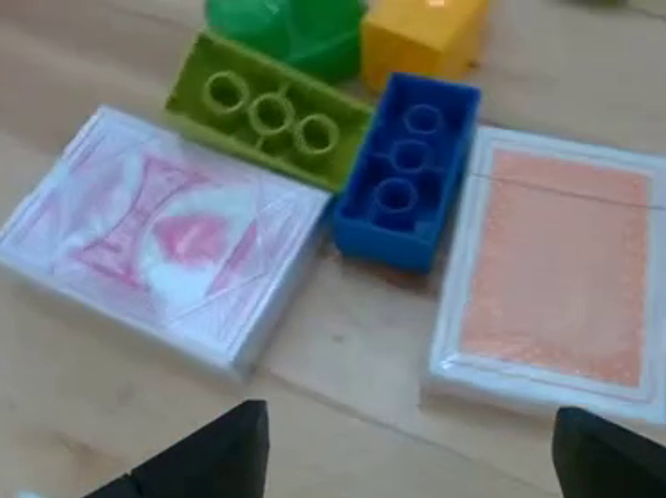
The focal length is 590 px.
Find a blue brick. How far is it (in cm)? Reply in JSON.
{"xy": [408, 166], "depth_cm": 19.9}
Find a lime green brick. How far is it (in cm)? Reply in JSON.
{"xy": [271, 110], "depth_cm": 20.0}
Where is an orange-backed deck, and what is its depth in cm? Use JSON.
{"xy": [558, 280], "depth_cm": 17.7}
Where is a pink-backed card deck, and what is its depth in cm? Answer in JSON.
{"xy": [165, 235], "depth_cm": 18.6}
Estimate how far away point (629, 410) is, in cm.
16.1
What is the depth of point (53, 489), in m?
0.175
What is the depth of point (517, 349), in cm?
16.9
